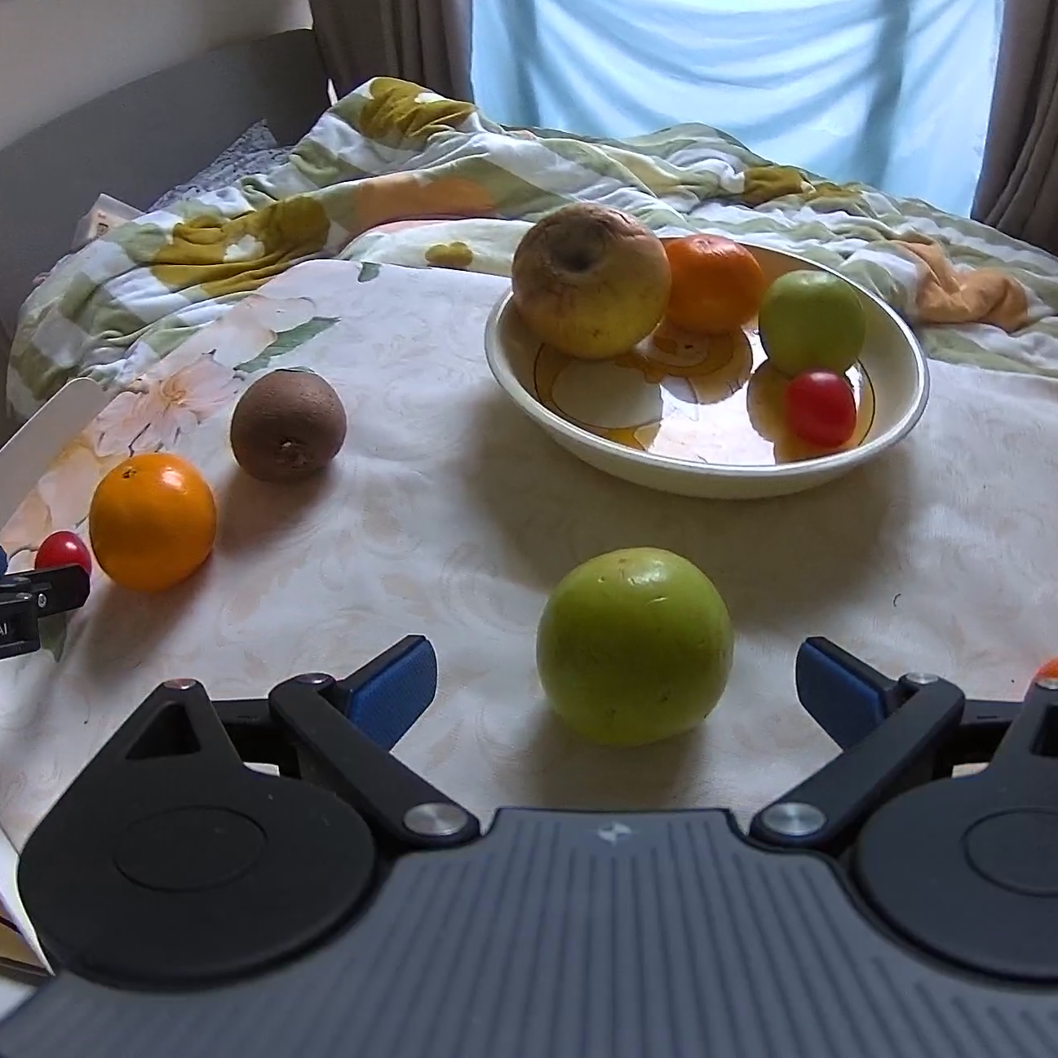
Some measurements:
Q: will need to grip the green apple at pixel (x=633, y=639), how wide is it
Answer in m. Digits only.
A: 0.05
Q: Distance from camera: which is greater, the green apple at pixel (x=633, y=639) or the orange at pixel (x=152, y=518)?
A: orange
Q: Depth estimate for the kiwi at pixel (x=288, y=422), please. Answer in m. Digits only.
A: 0.21
